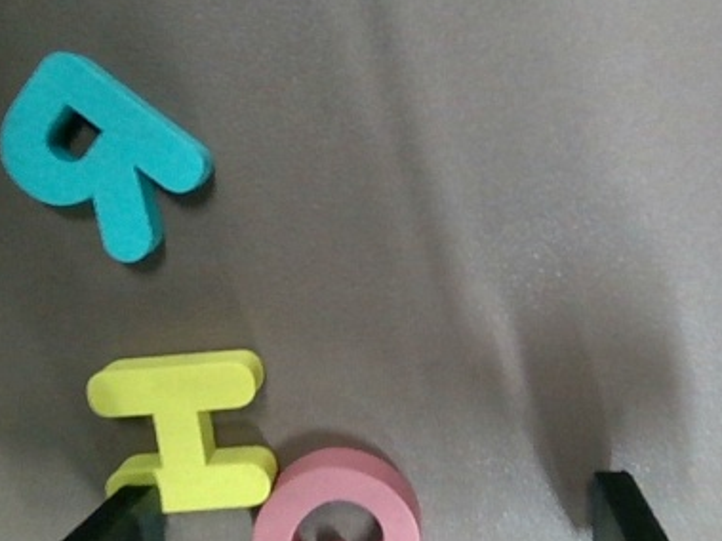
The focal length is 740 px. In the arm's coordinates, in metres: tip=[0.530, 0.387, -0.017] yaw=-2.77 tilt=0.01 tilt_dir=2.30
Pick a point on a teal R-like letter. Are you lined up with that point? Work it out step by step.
Teal R-like letter: pixel (141, 151)
Going straight down, the gripper lands at: (378, 484)
Gap right in the picture ≈ -0.039 m
Gap up in the picture ≈ 0.075 m
Picture right, in the arm's axes = (cos(yaw), sin(yaw)) = (cos(-2.77), sin(-2.77)) = (-0.932, -0.363)
Picture up, in the arm's axes = (-sin(yaw), cos(yaw)) = (0.363, -0.932)
Move = gap right * picture right + gap up * picture up = -0.039 * (-0.932, -0.363) + 0.075 * (0.363, -0.932) = (0.064, -0.056) m
Goal = tip + move = (0.530, 0.387) + (0.064, -0.056) = (0.594, 0.331) m
Distance to move = sqrt(0.064^2 + (-0.056)^2) = 0.085 m
Lined up (within 0.02 m)? 0.085 >= 0.02, so no
